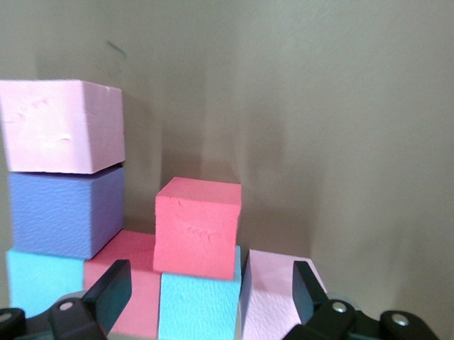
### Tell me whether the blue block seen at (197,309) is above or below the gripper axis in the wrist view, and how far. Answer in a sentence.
From the hand camera's perspective, the blue block seen at (197,309) is offset from the gripper centerline by 1.8in down.

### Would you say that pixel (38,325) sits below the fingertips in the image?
Yes.

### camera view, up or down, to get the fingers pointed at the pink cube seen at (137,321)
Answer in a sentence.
To be aimed dead at the pink cube seen at (137,321), I should move in my camera view down.

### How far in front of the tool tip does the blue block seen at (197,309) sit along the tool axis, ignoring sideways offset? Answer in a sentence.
For the fingertips to be even with the blue block seen at (197,309), the arm must advance 1.5in.

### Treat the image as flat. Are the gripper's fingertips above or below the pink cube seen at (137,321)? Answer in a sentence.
In the image, the gripper's fingertips are above the pink cube seen at (137,321).

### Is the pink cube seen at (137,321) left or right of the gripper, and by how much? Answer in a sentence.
The left-right offset of the pink cube seen at (137,321) with respect to the end effector is 2.4in to the left.

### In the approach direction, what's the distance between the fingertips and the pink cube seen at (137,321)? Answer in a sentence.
Only counting the approach direction, the pink cube seen at (137,321) is forward of the fingertip plane by 1.6in.

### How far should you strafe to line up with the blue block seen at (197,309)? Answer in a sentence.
The left/right gap between the gripper fingers and the blue block seen at (197,309) measures 0.5in to the left.

